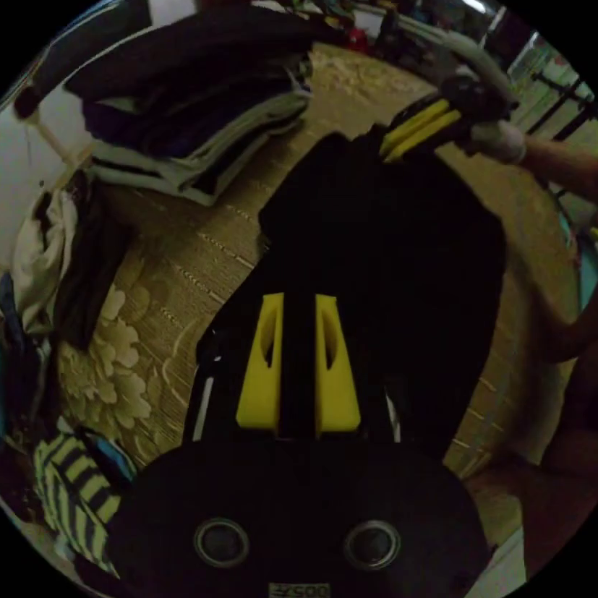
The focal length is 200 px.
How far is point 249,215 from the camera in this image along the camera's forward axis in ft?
0.775

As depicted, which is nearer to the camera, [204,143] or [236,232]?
[204,143]

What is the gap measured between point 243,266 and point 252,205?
8.3 centimetres

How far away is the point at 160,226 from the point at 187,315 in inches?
5.15

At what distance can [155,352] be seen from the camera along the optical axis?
0.199 meters

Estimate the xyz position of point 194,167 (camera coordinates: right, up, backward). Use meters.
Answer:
(-0.110, 0.140, -0.173)

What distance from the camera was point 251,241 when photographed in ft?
0.752

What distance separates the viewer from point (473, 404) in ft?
0.702

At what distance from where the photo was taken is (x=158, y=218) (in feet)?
0.749

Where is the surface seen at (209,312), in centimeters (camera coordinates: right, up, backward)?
(-9.9, -1.4, -21.1)

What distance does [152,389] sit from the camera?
19.1 cm

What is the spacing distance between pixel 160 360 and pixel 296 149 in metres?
0.344

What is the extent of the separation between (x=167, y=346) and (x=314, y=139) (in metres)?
0.364

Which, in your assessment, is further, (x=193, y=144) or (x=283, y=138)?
(x=283, y=138)

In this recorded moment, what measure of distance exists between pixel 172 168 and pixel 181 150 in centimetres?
2.2

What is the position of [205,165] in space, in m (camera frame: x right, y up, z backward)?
(-0.102, 0.147, -0.182)

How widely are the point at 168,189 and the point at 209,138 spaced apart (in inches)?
3.59

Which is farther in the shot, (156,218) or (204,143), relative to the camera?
(156,218)

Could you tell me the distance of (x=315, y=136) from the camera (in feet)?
0.902

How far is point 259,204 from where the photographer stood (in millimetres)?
240

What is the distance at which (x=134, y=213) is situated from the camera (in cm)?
22.7
